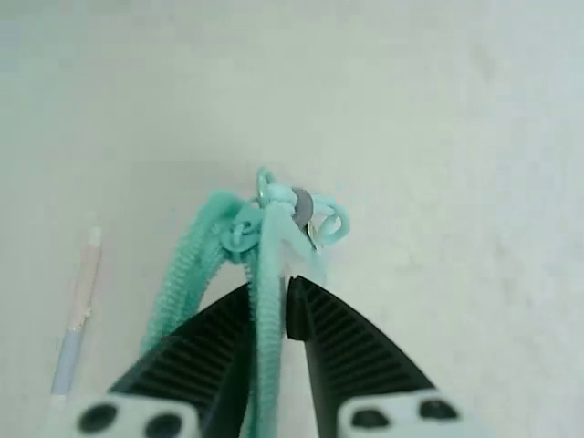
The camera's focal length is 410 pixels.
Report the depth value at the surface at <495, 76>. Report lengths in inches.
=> 11.1
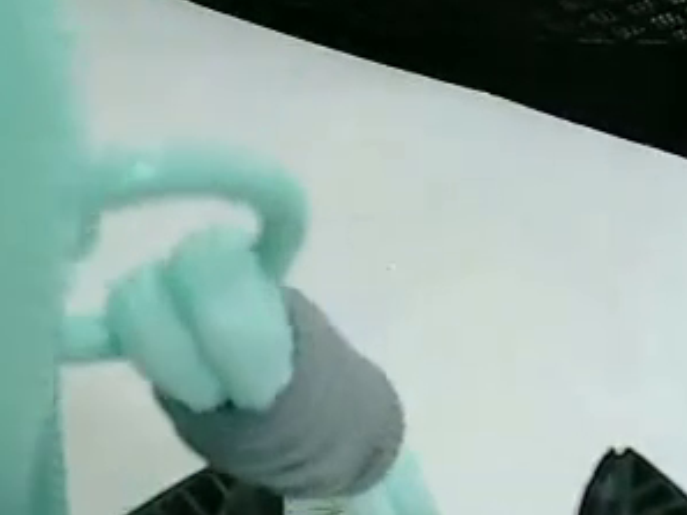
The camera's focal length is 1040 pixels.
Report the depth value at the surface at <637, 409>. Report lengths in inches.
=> 10.5
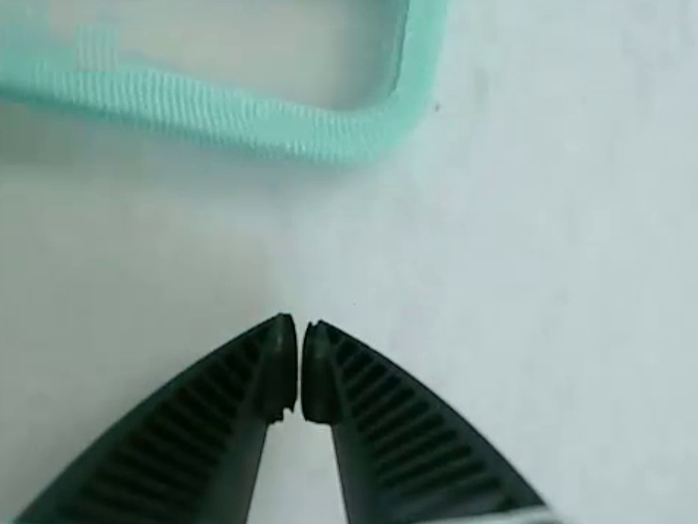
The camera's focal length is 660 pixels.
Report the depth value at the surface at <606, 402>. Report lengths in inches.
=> 7.1
